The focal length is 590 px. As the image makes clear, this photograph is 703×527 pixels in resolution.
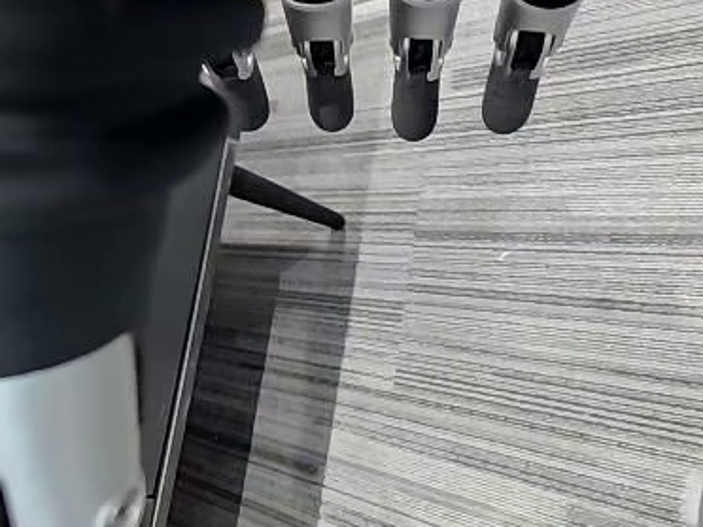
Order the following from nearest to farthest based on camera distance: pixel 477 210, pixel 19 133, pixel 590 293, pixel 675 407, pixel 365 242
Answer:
pixel 19 133 < pixel 675 407 < pixel 590 293 < pixel 477 210 < pixel 365 242

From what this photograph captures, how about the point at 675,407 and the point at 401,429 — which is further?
the point at 401,429

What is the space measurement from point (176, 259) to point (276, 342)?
303 mm

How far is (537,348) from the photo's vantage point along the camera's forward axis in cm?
62.6

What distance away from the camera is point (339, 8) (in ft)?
0.466

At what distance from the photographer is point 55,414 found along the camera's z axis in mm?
75

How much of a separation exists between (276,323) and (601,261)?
0.453 meters

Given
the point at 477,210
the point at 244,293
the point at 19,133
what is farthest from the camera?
the point at 244,293

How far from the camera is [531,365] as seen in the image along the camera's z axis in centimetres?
62.5

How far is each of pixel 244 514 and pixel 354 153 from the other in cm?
52.0

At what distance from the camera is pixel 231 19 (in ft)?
0.253

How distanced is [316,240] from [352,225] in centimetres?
6.3

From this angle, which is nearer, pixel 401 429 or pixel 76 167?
pixel 76 167

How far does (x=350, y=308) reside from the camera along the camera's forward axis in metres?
0.783

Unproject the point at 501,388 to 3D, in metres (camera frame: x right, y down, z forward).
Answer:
(0.163, 0.134, 0.640)

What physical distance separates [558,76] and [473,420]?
39.6 centimetres

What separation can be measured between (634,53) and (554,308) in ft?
0.922

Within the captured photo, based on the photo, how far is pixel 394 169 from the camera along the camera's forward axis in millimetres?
781

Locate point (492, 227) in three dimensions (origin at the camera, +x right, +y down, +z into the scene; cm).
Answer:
(16.2, -4.2, 68.1)

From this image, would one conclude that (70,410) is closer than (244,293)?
Yes

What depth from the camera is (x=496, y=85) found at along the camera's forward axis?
0.147 m

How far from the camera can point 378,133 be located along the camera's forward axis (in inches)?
31.83

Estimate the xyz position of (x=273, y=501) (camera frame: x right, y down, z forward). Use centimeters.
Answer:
(-10.4, 31.7, 80.3)
